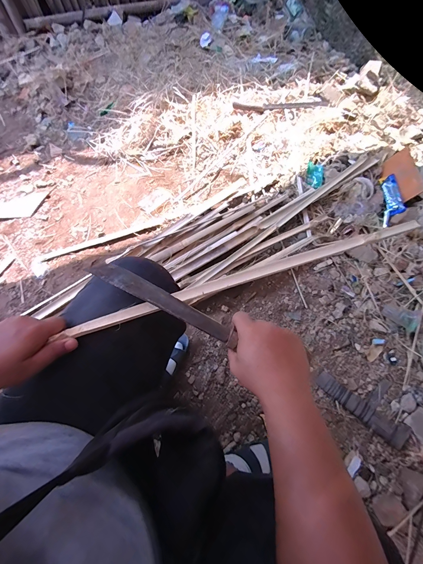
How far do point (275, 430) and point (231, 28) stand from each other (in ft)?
6.20

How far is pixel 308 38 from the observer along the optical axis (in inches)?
54.30

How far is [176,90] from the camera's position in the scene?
1.14 metres

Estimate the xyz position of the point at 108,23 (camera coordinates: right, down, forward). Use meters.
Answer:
(-0.562, -1.412, 1.469)

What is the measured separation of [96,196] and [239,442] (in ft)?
3.17

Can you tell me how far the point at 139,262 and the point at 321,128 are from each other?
1.00 m

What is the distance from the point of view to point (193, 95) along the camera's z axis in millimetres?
1141

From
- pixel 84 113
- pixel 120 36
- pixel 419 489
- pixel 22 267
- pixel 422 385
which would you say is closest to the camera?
pixel 419 489

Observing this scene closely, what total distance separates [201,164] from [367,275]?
749 mm

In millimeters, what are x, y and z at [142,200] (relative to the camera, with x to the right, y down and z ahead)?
(-261, -312, 1025)

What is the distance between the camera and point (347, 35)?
4.203 feet

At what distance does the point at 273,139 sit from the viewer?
1074 mm

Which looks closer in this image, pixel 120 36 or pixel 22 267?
pixel 22 267

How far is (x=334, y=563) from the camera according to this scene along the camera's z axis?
0.719 feet

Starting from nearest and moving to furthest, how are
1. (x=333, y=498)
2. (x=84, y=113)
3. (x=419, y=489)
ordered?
(x=333, y=498), (x=419, y=489), (x=84, y=113)

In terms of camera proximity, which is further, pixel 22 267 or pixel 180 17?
pixel 180 17

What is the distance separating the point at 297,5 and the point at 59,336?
2021 mm

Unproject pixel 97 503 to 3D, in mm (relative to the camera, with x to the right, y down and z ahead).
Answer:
(-110, 213, 259)

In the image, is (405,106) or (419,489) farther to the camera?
(405,106)

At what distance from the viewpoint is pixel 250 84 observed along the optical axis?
3.855 ft

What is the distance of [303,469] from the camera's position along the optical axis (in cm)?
26.1

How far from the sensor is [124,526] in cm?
26.0

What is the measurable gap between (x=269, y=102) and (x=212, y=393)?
1172mm
